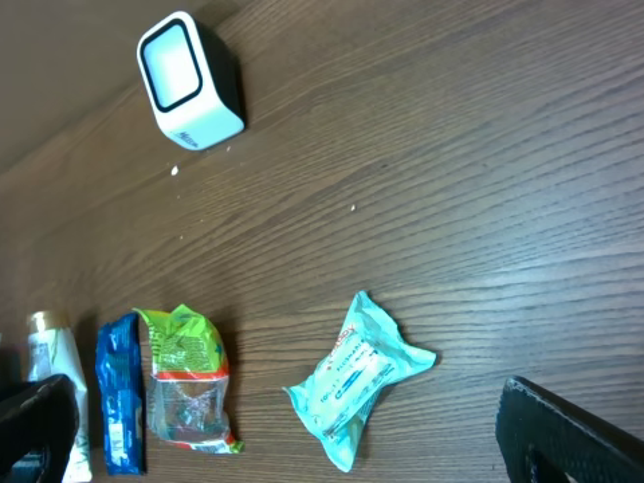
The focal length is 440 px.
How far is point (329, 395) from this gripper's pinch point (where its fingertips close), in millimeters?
272

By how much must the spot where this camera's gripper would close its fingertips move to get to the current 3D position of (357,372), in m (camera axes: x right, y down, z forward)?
(0.036, 0.068, 0.251)

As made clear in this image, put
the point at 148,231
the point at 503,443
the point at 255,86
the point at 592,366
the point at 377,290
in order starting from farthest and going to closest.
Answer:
1. the point at 148,231
2. the point at 255,86
3. the point at 377,290
4. the point at 592,366
5. the point at 503,443

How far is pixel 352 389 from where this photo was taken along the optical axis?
34.5cm

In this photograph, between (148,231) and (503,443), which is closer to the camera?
(503,443)

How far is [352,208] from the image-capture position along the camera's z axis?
414mm

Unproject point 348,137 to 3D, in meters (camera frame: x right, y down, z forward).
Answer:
(0.024, -0.101, 0.428)

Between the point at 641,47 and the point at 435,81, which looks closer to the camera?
the point at 641,47

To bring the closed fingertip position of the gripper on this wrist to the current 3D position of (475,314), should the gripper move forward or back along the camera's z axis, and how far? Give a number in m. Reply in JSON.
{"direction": "forward", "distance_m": 0.255}

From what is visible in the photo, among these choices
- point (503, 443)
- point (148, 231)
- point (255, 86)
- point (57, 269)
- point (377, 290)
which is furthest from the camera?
point (57, 269)

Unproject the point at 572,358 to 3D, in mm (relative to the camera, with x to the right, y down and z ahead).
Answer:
(173, 81, 316)

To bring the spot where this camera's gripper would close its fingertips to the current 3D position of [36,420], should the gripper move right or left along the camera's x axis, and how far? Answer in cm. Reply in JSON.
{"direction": "left", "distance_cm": 4.5}

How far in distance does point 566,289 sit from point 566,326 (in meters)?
0.026

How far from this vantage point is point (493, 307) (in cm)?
34.5

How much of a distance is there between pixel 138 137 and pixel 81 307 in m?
0.260

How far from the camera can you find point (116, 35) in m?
0.537

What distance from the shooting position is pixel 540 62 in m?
0.354

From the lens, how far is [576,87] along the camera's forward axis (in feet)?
1.113

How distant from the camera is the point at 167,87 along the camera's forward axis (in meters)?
0.464

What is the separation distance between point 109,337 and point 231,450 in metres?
0.214

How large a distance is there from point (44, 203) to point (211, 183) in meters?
0.383

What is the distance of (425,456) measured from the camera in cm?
35.2

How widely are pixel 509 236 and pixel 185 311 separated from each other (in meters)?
0.290

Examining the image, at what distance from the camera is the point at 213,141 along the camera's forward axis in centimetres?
50.5

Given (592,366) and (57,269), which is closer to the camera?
(592,366)

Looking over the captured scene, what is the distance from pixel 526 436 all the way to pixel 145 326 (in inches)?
20.47

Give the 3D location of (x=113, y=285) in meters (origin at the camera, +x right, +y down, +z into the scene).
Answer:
(-0.286, 0.060, 0.573)
